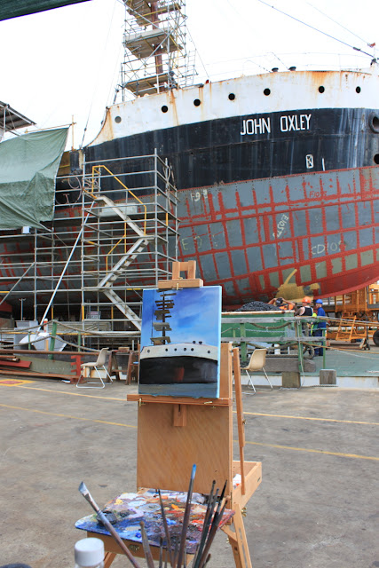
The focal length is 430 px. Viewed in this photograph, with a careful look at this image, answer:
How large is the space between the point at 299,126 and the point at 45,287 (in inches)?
476

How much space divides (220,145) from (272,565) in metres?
14.1

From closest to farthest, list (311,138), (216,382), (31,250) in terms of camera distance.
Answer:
(216,382) < (311,138) < (31,250)

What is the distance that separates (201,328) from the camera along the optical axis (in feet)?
8.43

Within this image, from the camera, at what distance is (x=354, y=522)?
2.93 m

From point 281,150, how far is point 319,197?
2.04 metres

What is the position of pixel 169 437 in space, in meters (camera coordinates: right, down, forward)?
(-0.11, 0.89, 2.52)

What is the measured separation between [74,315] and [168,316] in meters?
19.0

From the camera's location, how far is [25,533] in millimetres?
2805

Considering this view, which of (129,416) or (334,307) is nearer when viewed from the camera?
(129,416)

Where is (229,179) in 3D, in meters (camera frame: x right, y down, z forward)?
(1.38, -3.61, 15.03)

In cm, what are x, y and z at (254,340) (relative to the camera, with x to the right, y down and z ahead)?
(132, 115, 887)

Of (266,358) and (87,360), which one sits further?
(87,360)

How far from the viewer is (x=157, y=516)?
203 centimetres

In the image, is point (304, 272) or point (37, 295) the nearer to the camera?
point (304, 272)

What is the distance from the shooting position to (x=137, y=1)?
2523 cm

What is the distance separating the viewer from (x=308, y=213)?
1476 centimetres

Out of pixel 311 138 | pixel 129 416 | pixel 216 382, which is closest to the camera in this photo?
pixel 216 382

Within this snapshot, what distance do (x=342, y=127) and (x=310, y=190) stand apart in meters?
2.35

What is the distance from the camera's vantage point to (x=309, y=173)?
14.7 meters

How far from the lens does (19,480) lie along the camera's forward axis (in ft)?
12.3

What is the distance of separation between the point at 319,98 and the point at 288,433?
500 inches

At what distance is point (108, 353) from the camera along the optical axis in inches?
388
